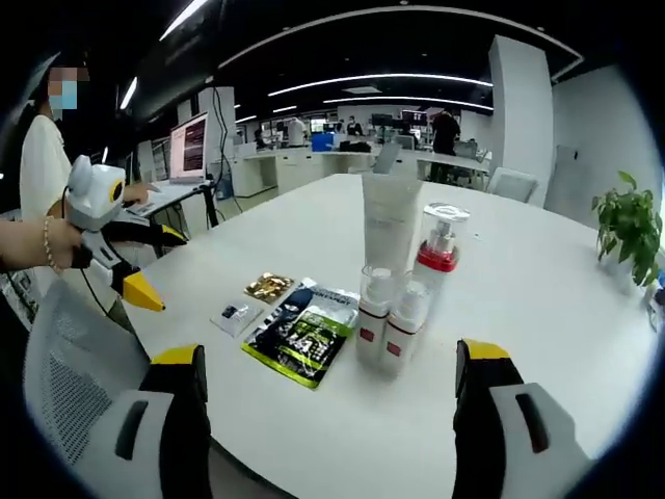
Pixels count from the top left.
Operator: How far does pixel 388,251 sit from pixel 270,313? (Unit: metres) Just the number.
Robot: 0.195
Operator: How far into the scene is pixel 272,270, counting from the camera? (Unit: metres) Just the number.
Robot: 0.405
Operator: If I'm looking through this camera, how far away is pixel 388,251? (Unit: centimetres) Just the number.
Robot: 21.0
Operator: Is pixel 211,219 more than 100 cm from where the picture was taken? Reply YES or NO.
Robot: NO
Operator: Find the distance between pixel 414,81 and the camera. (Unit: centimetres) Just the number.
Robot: 401.9
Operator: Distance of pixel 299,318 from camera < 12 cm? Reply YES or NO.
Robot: NO
